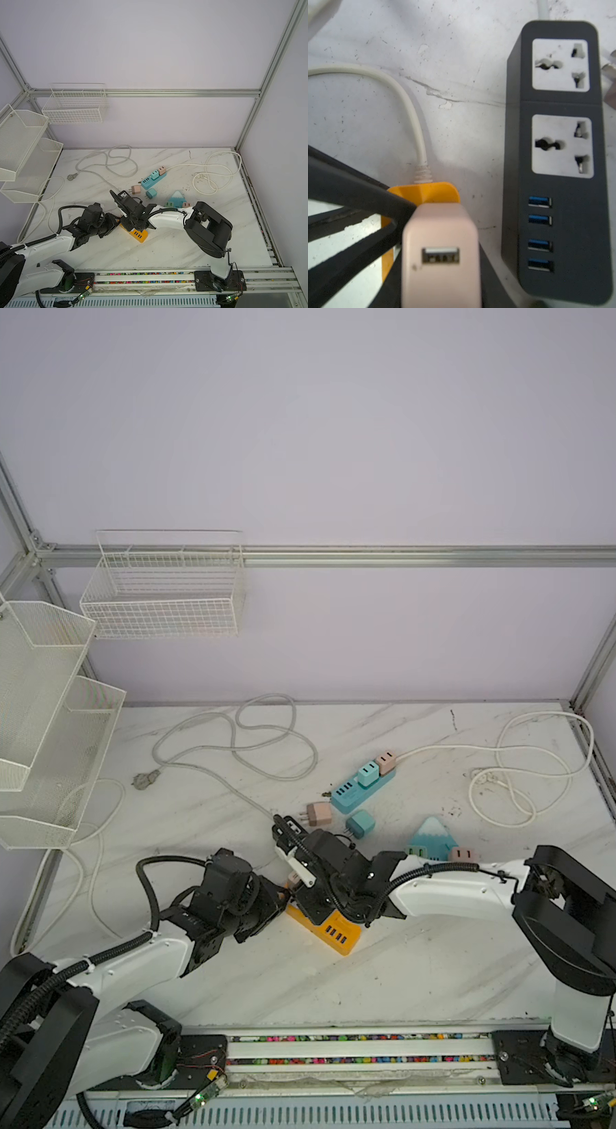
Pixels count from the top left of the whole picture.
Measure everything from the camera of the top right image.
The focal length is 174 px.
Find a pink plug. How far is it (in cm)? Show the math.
Position in the image: (440, 255)
Edges: (401, 255), (479, 255)
Span in the image = 479 − 401 = 78 px
Physical span ≈ 2.6 cm
Depth = focal length × physical span / span in the image = 174 × 2.6 / 78 = 5.8 cm
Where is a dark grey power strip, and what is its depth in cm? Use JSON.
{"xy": [555, 159], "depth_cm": 10.2}
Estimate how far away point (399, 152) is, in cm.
14.3
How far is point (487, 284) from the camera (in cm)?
6.3
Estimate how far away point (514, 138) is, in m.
0.12
